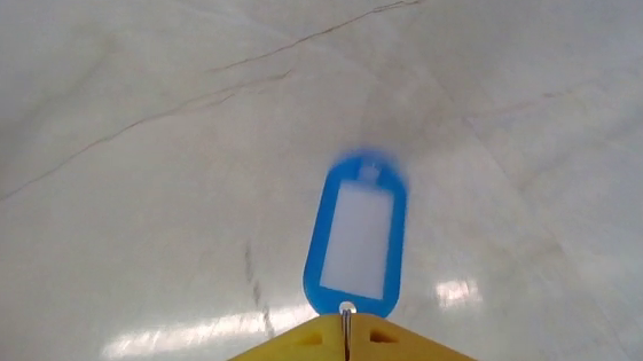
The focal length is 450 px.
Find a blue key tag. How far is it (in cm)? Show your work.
Position in the image: (357, 248)
Endpoints: (314, 229), (402, 237)
Size in pixels = √((402 − 314)² + (237 − 229)²) = 88 px
True size ≈ 2.5 cm
Depth = focal length × true size / size in pixels = 450 × 2.5 / 88 = 12.8 cm
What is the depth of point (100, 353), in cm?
14.7
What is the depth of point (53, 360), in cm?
14.8
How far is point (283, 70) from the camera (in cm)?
12.0
